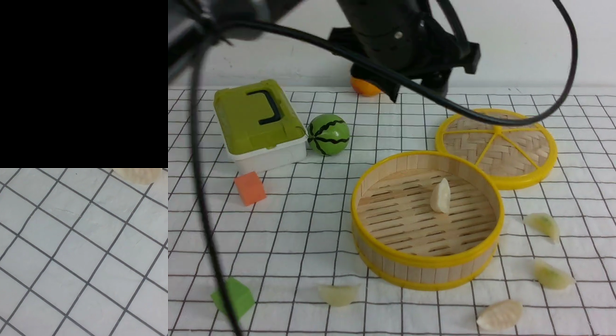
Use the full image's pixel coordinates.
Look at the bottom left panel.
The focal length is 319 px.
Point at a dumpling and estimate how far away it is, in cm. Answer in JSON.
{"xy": [137, 169], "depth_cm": 35.8}
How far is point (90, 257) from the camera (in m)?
0.353
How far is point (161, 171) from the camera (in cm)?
34.2
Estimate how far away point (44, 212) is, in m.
0.373
